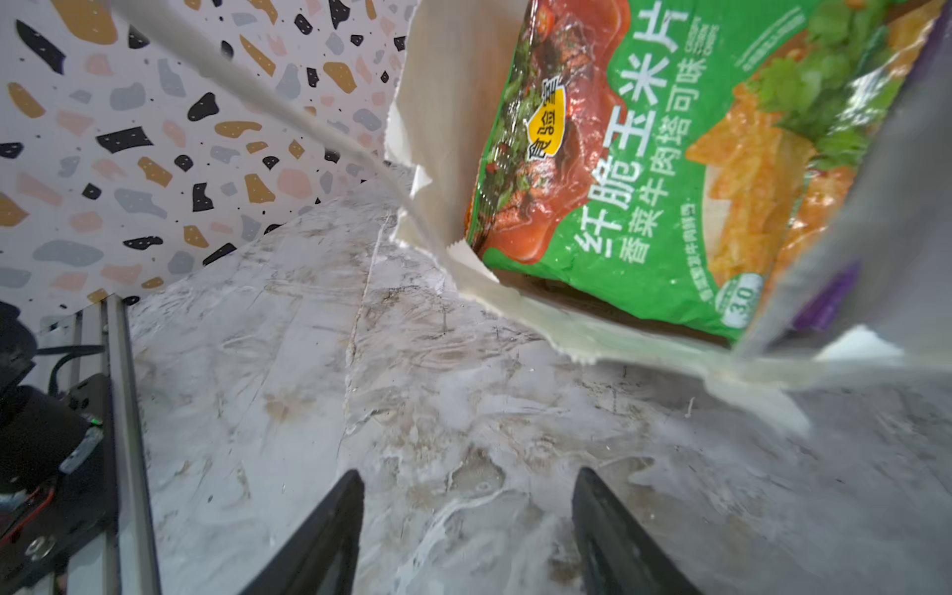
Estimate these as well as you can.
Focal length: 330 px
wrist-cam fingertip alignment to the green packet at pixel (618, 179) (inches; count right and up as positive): [+2, +3]
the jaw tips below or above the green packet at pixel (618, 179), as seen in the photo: below
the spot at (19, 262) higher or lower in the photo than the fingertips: higher
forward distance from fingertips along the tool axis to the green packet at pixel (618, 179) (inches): 3
